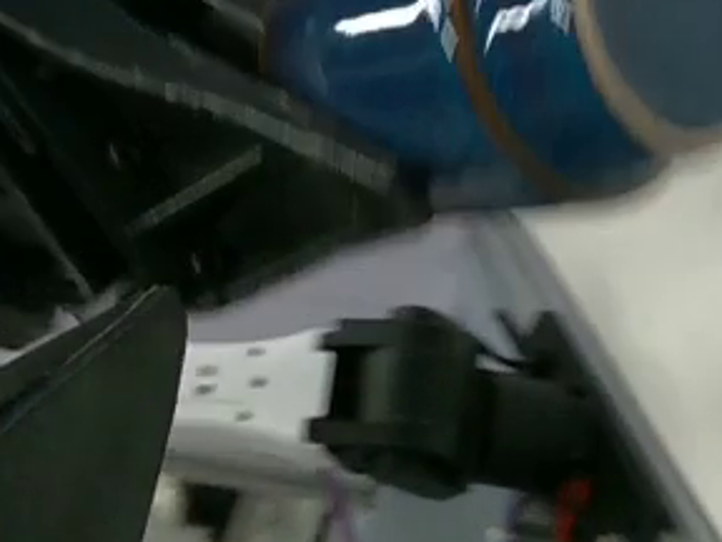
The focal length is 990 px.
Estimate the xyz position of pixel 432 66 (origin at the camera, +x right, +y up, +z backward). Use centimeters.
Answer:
(1.1, 3.1, -14.6)

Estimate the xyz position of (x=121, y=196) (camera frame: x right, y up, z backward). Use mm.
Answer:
(-51, 16, -217)

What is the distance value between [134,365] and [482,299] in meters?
0.657

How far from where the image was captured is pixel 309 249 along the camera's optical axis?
0.644ft

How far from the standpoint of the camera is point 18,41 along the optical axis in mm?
197

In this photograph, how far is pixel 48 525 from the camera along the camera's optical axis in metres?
0.109

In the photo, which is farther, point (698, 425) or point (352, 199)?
point (698, 425)

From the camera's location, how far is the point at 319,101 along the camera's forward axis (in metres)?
0.173

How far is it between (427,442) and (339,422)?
0.149 ft

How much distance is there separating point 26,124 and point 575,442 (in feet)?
1.284

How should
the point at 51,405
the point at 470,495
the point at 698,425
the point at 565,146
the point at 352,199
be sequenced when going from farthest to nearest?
the point at 470,495
the point at 698,425
the point at 352,199
the point at 565,146
the point at 51,405

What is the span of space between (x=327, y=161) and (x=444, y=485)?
1.174 ft

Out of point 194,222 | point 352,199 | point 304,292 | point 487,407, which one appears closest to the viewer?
point 352,199

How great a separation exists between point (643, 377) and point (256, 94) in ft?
1.304

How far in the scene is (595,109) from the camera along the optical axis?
0.445ft

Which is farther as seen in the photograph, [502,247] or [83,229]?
[502,247]

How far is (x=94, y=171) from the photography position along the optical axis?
21.5cm

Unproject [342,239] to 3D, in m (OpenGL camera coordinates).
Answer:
(-0.003, 0.006, -0.184)

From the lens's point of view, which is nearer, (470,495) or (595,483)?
(595,483)

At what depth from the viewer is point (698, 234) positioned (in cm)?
50.2

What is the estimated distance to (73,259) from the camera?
0.232 metres

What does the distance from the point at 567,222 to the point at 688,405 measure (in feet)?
0.693

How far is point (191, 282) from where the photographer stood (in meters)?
0.223
